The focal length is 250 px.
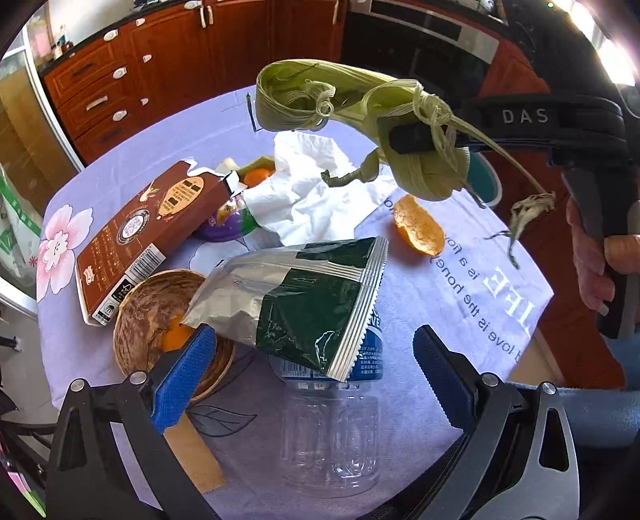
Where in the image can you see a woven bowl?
(152, 316)

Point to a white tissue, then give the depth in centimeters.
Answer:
(312, 192), 23.3 centimeters

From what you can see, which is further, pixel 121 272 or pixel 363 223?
pixel 363 223

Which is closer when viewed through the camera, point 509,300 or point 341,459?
point 341,459

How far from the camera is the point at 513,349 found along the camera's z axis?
175 millimetres

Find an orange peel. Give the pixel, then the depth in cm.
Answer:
(418,232), 24.0 cm

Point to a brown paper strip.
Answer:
(196, 460)

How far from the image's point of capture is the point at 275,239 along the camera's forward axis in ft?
0.745

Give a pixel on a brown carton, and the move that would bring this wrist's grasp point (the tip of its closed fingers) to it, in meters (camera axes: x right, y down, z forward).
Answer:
(148, 224), offset (-0.146, -0.067, 0.053)

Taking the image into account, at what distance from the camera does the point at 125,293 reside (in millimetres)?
160

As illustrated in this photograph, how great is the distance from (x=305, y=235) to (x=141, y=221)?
15.9 centimetres

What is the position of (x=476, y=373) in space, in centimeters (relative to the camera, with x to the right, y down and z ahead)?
(5.8, 4.0, 6.6)

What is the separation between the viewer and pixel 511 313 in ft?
0.657

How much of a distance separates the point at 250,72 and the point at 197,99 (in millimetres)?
339

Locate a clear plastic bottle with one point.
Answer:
[332,428]

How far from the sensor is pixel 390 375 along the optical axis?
0.174 metres

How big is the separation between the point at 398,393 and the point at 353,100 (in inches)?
7.95

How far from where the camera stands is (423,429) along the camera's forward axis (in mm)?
150

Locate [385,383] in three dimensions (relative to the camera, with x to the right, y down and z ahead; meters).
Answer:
(0.058, 0.098, 0.171)

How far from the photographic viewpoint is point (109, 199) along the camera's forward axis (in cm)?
24.5

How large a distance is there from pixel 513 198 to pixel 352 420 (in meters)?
0.758

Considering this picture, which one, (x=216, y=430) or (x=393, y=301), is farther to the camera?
(x=393, y=301)

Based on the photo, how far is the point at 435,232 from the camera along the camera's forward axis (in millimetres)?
231
